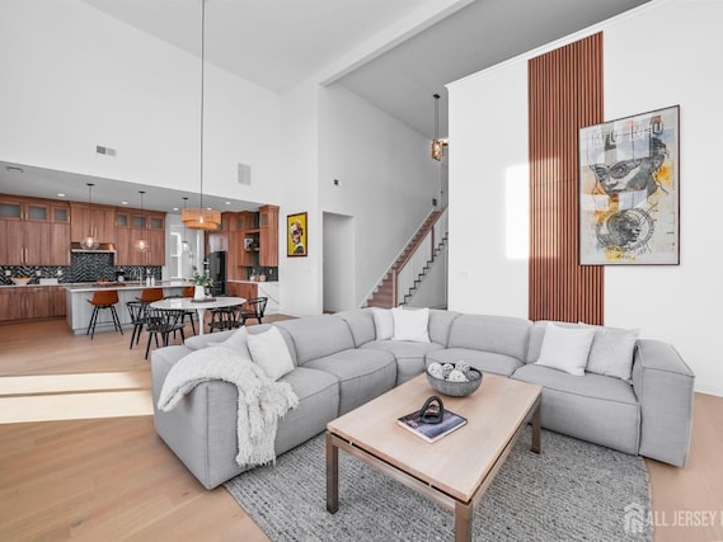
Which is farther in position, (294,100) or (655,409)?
(294,100)

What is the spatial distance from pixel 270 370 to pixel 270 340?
24cm

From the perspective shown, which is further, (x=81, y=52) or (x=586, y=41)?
(x=81, y=52)

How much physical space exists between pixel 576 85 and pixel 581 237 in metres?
1.97

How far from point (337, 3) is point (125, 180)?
4703 millimetres

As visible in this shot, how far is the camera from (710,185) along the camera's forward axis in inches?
140

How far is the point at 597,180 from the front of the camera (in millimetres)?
4142

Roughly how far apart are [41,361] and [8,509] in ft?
11.4

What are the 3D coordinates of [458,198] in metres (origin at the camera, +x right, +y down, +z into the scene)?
(1.51, -1.14, 5.26)

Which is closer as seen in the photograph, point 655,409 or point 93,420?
point 655,409

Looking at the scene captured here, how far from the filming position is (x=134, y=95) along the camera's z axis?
583cm

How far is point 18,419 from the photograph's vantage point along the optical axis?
9.02 feet

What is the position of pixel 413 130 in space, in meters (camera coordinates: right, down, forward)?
(1.56, -4.29, 10.10)

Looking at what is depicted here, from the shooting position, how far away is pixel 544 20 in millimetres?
5492

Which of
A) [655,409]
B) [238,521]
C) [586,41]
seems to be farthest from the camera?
[586,41]

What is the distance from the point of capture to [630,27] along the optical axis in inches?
155

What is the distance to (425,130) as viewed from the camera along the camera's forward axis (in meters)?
10.2

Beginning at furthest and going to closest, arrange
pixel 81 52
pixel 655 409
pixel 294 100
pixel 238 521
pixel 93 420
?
1. pixel 294 100
2. pixel 81 52
3. pixel 93 420
4. pixel 655 409
5. pixel 238 521

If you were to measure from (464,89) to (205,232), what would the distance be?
8.80 meters

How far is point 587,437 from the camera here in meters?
2.45

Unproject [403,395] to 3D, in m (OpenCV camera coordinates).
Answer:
(0.27, 0.82, 2.19)

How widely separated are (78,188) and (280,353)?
21.9ft

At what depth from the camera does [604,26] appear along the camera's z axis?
4132mm
